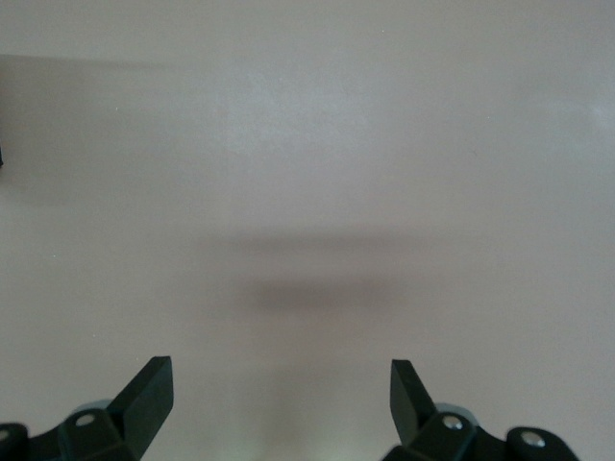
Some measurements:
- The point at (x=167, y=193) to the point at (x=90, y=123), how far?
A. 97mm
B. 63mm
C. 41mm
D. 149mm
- D
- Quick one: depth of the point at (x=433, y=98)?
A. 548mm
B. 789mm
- A
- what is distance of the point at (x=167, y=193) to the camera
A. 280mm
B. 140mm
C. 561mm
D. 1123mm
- C
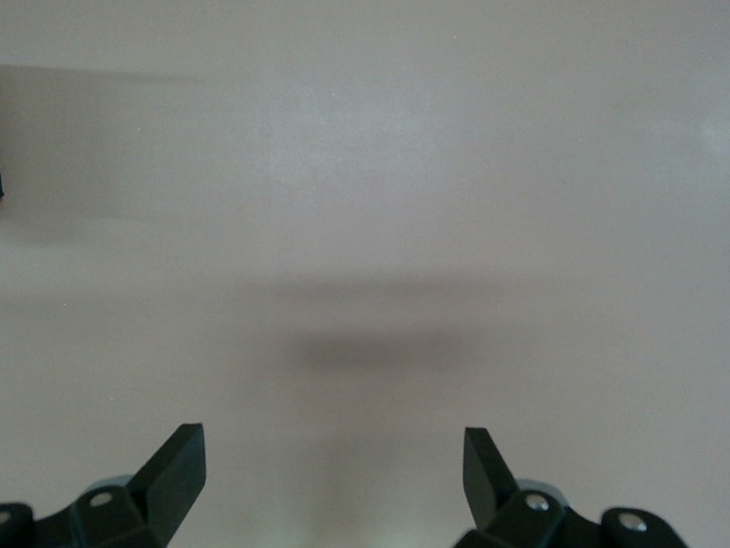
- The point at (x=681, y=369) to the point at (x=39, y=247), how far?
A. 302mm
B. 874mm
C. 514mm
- B
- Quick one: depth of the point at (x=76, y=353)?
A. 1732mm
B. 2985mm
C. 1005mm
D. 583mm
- D
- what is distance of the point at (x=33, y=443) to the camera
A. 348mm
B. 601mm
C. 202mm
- B
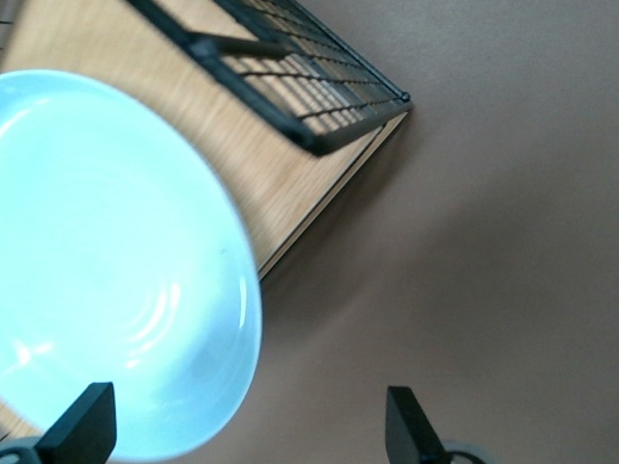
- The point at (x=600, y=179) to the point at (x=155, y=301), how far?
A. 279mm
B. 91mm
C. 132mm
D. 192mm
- A
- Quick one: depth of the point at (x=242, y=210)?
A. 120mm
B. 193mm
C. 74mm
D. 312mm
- B
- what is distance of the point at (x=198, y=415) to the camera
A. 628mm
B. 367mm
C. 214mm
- C
